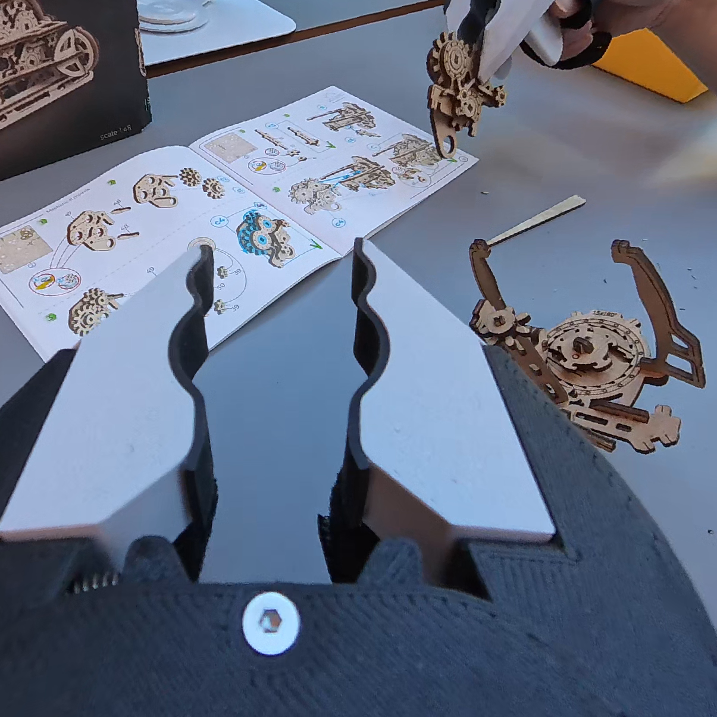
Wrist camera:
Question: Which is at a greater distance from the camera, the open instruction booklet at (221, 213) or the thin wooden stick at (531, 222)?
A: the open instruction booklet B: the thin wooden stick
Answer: B

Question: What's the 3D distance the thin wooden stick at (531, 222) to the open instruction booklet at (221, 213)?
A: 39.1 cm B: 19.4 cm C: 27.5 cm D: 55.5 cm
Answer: B

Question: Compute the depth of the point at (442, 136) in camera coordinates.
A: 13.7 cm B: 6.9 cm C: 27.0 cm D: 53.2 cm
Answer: C

